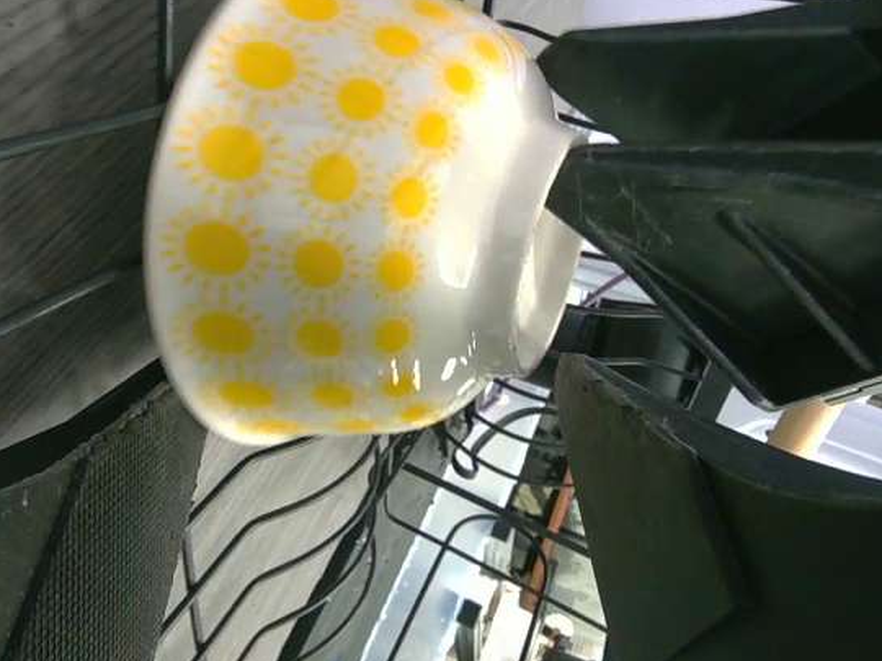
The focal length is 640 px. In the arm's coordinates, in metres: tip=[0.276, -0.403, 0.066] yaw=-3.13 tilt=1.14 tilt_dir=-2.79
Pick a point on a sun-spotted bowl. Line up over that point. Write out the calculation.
Sun-spotted bowl: at (356, 257)
Spot straight below the gripper: (209, 302)
Gap right in the picture ≈ -0.027 m (measured parallel to the ground, though from here the point appears right of the landing spot)
Gap up in the picture ≈ 0.044 m
Picture right, in the arm's axes = (cos(yaw), sin(yaw)) = (cos(-3.13), sin(-3.13)) = (-1.000, -0.012)
Picture up, in the arm's axes = (-sin(yaw), cos(yaw)) = (0.012, -1.000)
Move = gap right × picture right + gap up × picture up = -0.027 × (-1.000, -0.012) + 0.044 × (0.012, -1.000) = (0.028, -0.044) m
Goal = tip + move = (0.276, -0.403) + (0.028, -0.044) = (0.304, -0.447) m
Length of the move = √(0.028² + (-0.044)²) = 0.052 m
Lined up before the move (within 0.02 m)? 0.052 ≥ 0.02, so no
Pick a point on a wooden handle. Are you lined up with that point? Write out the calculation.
Wooden handle: at (799, 433)
Spot straight below the gripper: (209, 302)
Gap right in the picture ≈ 0.238 m
Gap up in the picture ≈ -0.180 m
Picture right, in the arm's axes = (cos(yaw), sin(yaw)) = (cos(-3.13), sin(-3.13)) = (-1.000, -0.012)
Picture up, in the arm's axes = (-sin(yaw), cos(yaw)) = (0.012, -1.000)
Move = gap right × picture right + gap up × picture up = 0.238 × (-1.000, -0.012) + (-0.180) × (0.012, -1.000) = (-0.240, 0.177) m
Goal = tip + move = (0.276, -0.403) + (-0.240, 0.177) = (0.036, -0.226) m
Length of the move = √((-0.240)² + 0.177²) = 0.298 m
Lined up (within 0.02 m)? 0.298 ≥ 0.02, so no
